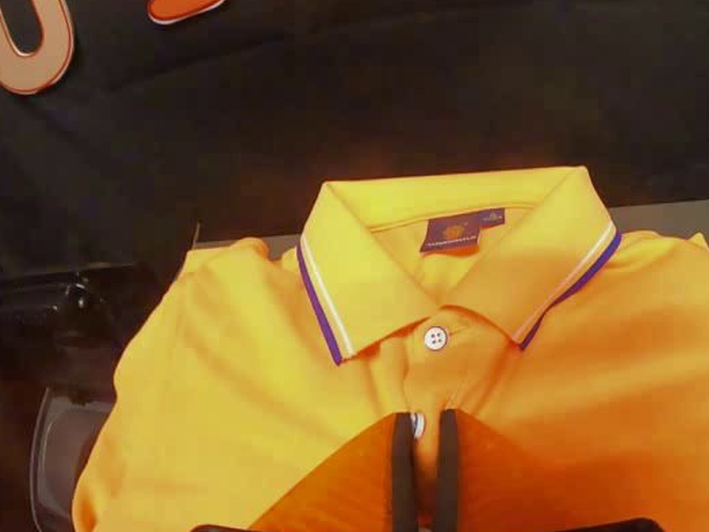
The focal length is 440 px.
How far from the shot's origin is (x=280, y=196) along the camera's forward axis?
2.247 ft

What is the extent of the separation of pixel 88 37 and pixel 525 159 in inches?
27.90

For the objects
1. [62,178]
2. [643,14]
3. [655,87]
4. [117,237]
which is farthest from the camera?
[117,237]

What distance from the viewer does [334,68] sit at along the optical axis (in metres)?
0.51

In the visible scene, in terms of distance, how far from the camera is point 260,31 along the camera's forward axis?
0.47 m

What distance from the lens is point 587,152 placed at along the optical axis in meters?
0.55

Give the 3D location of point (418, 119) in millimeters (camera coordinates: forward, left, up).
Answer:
(551, -82, 225)

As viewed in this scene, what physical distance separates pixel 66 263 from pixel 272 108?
2.446ft

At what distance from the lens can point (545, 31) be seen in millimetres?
423

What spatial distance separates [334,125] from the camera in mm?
572

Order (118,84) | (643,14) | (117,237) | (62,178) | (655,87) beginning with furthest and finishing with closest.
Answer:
(117,237) > (62,178) > (118,84) > (655,87) > (643,14)

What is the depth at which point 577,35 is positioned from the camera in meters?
0.42

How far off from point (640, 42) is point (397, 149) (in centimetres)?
38.6

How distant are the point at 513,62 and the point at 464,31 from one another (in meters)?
0.08

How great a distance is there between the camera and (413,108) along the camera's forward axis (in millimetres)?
538

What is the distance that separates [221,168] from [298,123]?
0.16 m

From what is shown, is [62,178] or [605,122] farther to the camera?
[62,178]

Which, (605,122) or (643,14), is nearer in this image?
(643,14)

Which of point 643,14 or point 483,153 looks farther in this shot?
point 483,153

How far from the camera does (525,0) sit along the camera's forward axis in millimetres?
395

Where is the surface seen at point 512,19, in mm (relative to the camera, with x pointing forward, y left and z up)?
(419, -178, 340)

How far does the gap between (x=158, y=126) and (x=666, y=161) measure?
2.626ft

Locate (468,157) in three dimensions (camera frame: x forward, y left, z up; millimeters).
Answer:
(587, -160, 176)
